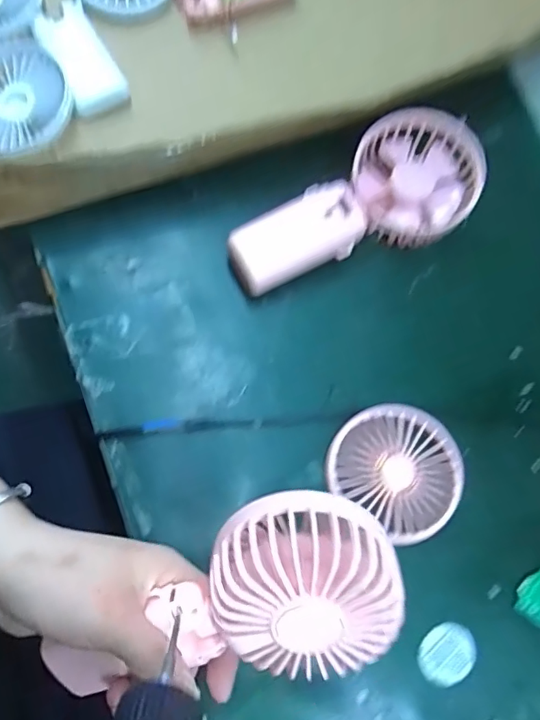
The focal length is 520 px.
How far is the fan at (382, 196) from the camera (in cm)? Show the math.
Edge pixels: (253, 299), (473, 131)
Real size ≈ 20.0 cm
Size in the image = √((473 − 253)² + (299 − 131)²) = 277 px
Distance from the camera = focal length × real size / size in the image = 520 × 20.0 / 277 = 37.5 cm
